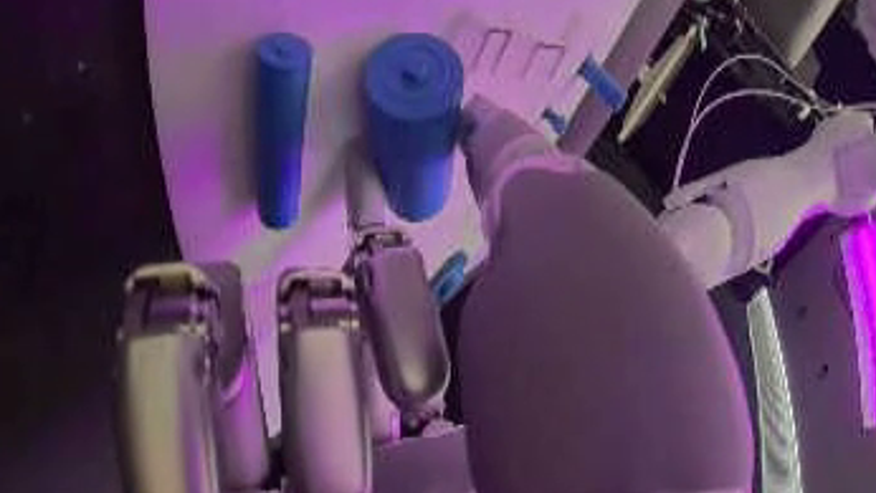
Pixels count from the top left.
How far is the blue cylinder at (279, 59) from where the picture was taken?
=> 7.1 centimetres
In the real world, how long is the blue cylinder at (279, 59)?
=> 4.8 centimetres
